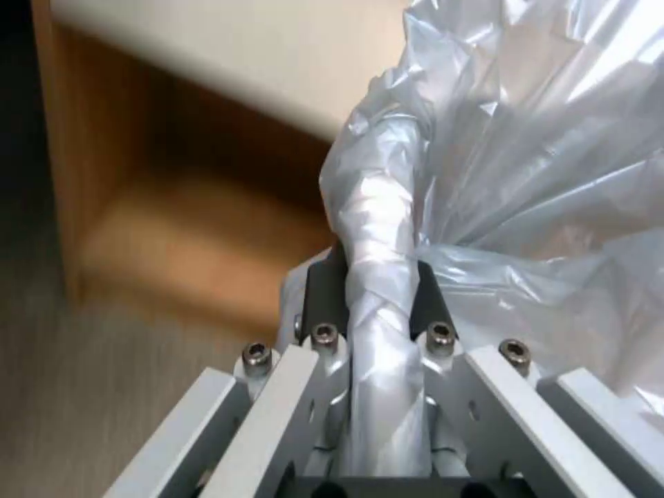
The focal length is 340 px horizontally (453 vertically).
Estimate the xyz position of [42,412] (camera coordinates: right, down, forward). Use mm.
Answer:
(-298, 126, 344)

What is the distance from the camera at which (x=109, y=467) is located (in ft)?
1.114

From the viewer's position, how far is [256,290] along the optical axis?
46.1 cm

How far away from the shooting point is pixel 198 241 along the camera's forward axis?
1.547ft

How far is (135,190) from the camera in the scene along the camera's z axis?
18.94 inches

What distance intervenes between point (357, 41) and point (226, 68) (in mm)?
112

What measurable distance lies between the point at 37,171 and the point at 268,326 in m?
0.370

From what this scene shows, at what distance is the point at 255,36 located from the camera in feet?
0.905

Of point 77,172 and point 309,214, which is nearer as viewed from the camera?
point 77,172

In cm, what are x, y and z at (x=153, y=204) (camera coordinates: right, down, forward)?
(-25.6, -4.6, 48.0)

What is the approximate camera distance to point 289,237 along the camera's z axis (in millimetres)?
545

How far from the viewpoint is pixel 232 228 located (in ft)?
1.678

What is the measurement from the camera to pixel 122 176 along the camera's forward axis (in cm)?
46.5

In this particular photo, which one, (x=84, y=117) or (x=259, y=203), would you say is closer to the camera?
(x=84, y=117)

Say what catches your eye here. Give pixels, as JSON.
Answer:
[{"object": "garbage bag", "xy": [526, 173]}]

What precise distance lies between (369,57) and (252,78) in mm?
101

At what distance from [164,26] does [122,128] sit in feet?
0.701

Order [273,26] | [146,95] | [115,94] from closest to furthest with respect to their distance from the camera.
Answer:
[273,26] < [115,94] < [146,95]
